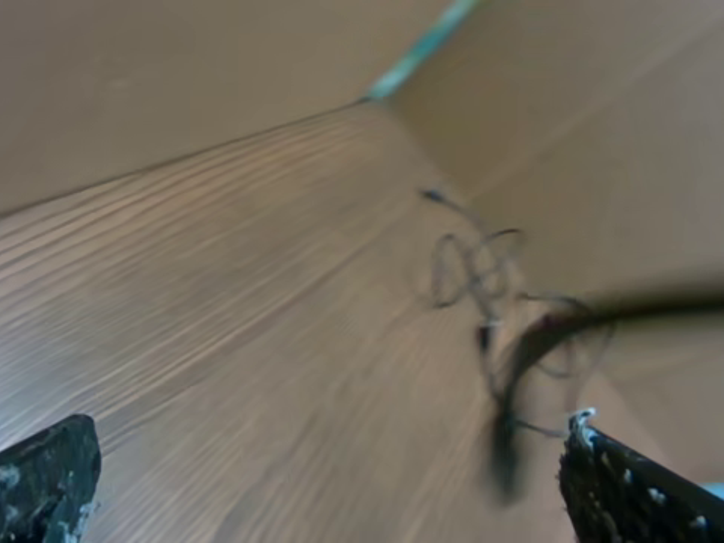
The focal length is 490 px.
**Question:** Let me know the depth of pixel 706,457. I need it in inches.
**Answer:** Approx. 31.5in

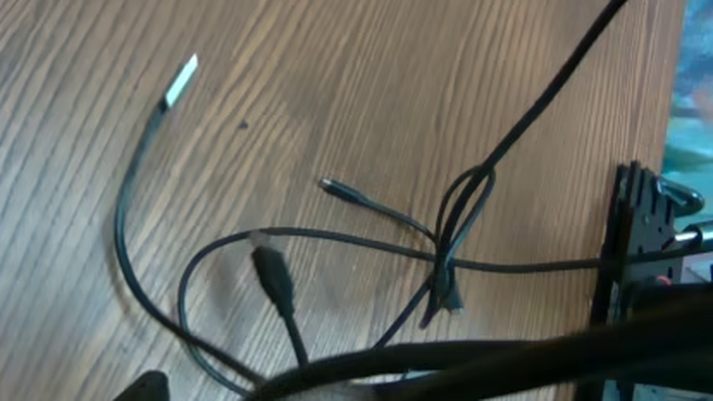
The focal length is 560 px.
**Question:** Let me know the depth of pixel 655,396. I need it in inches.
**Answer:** Approx. 19.2in

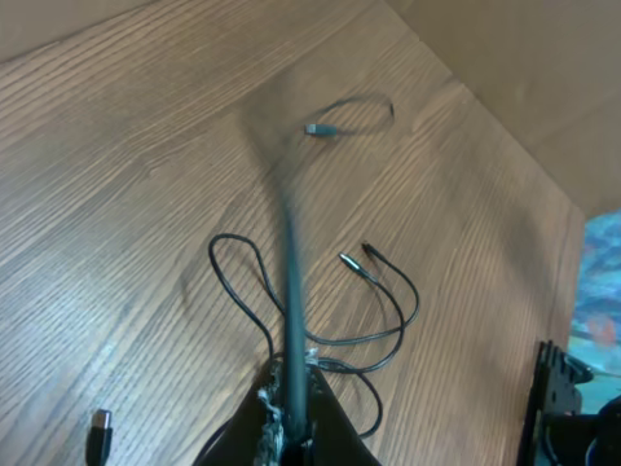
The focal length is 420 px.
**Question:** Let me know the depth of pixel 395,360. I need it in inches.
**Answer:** Approx. 20.1in

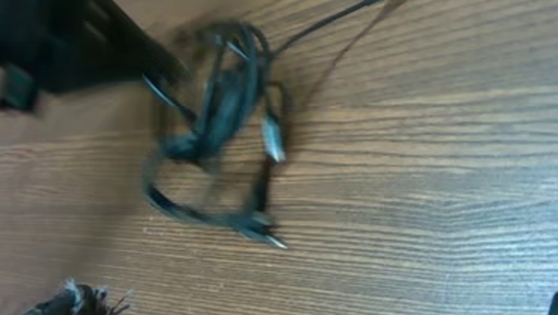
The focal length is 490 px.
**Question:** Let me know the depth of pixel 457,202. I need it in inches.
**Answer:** Approx. 11.7in

